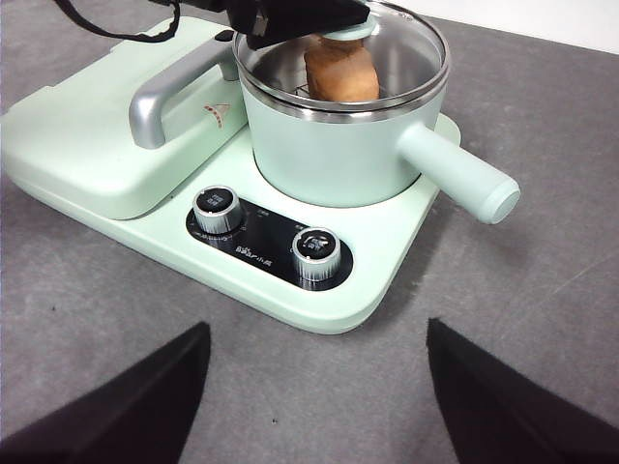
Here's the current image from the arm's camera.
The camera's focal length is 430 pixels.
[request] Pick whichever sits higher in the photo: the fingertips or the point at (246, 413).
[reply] the fingertips
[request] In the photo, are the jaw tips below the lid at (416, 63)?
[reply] yes
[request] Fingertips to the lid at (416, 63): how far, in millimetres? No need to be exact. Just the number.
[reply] 287
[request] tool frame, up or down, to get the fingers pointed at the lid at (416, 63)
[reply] up
